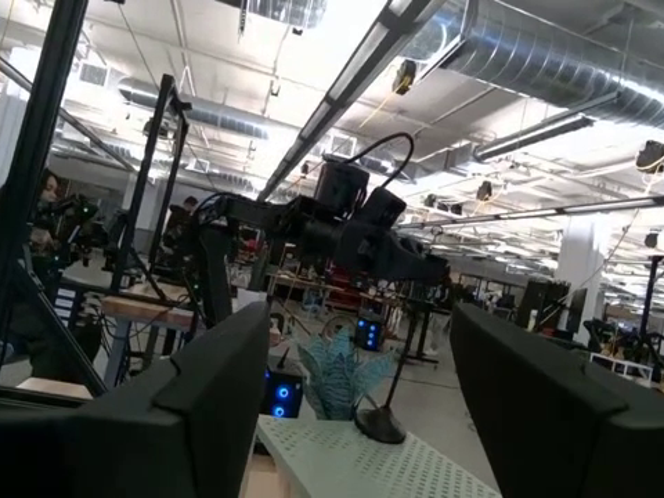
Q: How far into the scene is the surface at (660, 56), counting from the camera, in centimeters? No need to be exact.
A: 266 cm.
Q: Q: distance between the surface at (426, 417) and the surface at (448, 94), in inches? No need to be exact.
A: 115 in.
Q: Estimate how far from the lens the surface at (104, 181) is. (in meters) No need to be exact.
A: 5.08 m.
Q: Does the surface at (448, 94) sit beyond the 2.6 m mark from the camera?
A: Yep.
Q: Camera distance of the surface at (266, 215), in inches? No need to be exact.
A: 30 in.
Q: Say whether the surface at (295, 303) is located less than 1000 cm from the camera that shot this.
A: Yep.
